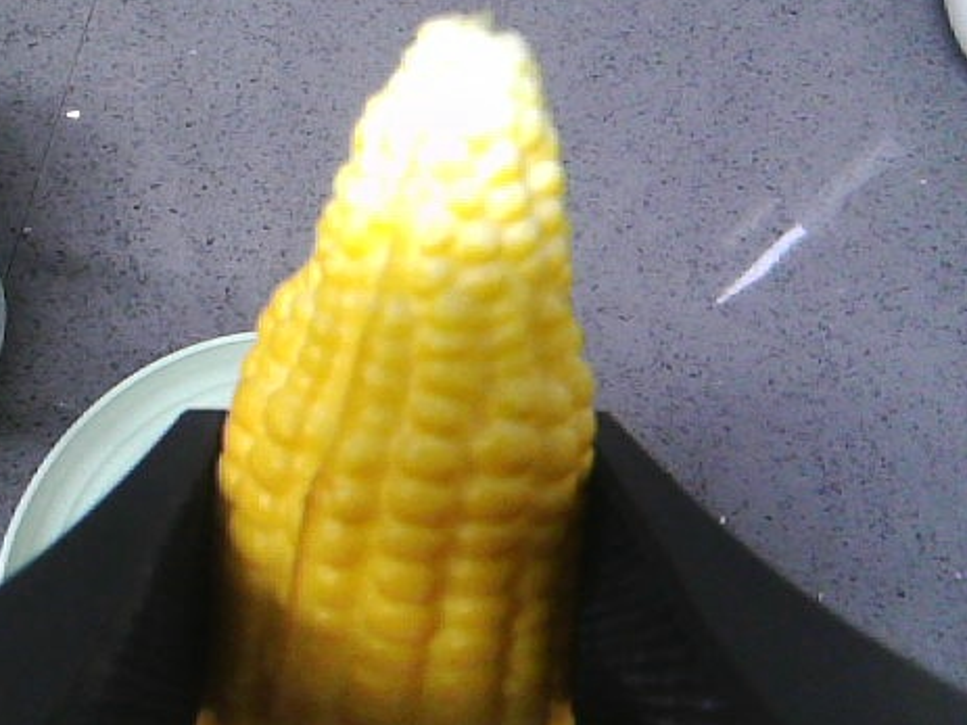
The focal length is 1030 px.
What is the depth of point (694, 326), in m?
0.445
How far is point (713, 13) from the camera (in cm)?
51.3
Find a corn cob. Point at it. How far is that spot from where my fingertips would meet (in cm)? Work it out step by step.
Where the fingertips would meet: at (398, 487), depth ~ 12.0 cm
Corn cob: at (408, 454), depth ~ 9.1 cm
Ahead = object depth - fingertip depth = 9.1 - 12.0 = -2.9 cm
Right of the fingertips ~ 0.1 cm
Down from the fingertips ~ -1.0 cm
Straight-line distance = sqrt(ahead**2 + right**2 + down**2) = sqrt((-2.9)**2 + 0.1**2 + (-1.0)**2) = 3.1 cm
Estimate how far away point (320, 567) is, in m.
0.093
